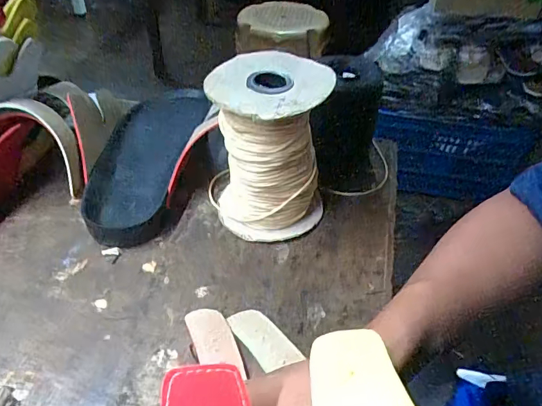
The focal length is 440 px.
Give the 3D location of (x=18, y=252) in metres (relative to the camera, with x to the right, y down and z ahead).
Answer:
(-0.228, 0.044, 0.400)

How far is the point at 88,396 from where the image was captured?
0.309 metres

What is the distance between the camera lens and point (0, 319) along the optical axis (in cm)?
35.2

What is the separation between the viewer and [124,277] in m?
0.381

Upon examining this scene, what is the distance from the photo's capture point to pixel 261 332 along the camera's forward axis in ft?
1.118

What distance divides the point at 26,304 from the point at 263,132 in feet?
0.789

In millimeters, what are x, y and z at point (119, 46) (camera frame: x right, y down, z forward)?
(-149, -154, 435)

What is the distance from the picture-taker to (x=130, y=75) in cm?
48.6

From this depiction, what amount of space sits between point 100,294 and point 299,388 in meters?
0.216

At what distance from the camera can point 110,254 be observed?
1.302ft

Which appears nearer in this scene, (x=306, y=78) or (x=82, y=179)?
(x=306, y=78)

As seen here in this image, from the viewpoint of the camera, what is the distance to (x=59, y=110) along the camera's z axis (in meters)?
0.421

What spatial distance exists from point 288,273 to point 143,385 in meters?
0.143

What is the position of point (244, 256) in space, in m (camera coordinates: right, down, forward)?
(-0.024, 0.048, 0.398)

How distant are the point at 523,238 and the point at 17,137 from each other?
441 mm

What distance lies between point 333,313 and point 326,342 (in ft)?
0.481

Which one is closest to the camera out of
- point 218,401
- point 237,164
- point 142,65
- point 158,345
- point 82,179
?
point 218,401

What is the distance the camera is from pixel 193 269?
387mm

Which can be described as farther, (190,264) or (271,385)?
(190,264)

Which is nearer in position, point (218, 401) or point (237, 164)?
point (218, 401)

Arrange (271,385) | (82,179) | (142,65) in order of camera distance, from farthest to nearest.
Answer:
1. (142,65)
2. (82,179)
3. (271,385)

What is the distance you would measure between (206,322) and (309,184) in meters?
0.150

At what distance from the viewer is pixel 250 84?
1.162 ft
